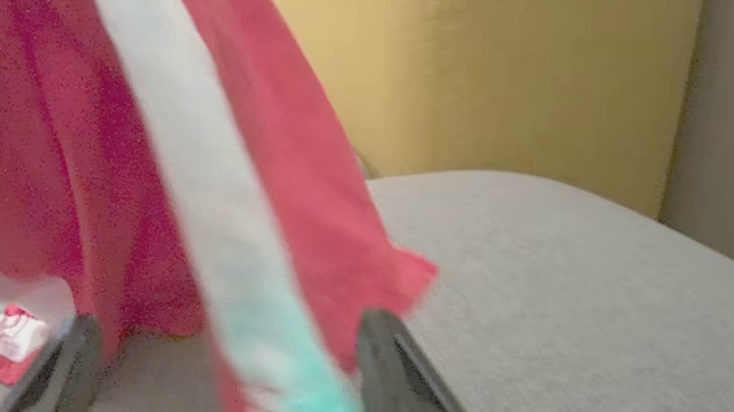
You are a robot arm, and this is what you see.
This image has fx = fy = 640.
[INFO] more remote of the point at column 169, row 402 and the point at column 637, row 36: the point at column 637, row 36
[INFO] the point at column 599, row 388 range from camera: 297 mm
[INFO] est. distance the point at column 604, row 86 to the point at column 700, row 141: 136 mm
